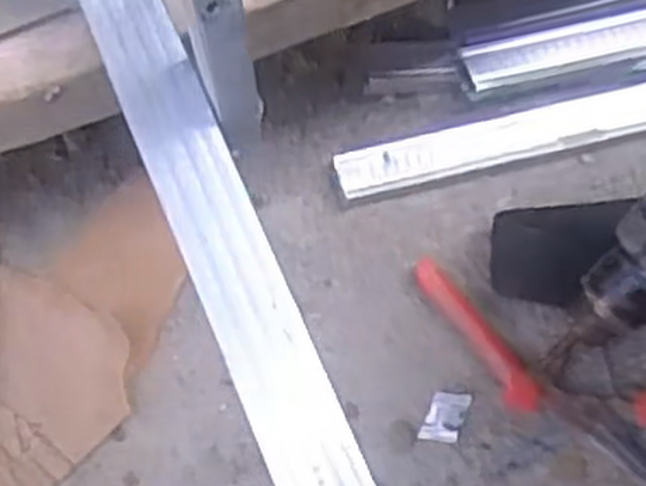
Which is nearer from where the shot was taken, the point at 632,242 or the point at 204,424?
the point at 632,242

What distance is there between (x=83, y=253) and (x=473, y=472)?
0.787ft

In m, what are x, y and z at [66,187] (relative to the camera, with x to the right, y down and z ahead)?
(-0.145, -0.031, 0.573)

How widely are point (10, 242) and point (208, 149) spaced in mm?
246

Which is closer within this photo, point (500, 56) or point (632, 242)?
point (632, 242)

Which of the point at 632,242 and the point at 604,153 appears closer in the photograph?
the point at 632,242

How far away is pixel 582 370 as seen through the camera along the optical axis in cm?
56.1

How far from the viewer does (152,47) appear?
0.36m

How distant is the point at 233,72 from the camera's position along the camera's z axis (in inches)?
12.99

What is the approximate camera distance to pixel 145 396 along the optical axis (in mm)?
545

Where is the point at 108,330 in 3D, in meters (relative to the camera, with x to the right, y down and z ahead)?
(-0.115, 0.047, 0.548)

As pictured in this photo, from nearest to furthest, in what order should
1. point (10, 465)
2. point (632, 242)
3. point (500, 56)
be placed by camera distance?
1. point (632, 242)
2. point (10, 465)
3. point (500, 56)

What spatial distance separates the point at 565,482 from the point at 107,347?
0.826ft

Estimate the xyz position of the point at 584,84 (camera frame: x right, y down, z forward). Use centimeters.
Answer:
(14.7, -8.9, 59.5)

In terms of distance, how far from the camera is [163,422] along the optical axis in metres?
0.54

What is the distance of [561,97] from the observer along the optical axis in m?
0.59

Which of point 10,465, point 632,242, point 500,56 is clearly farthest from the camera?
point 500,56

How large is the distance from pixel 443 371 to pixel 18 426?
8.91 inches

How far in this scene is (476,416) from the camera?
1.814ft

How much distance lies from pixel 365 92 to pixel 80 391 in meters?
0.23

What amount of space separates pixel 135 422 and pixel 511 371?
0.20 m

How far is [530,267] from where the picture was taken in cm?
53.6

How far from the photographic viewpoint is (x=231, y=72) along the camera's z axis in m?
0.33
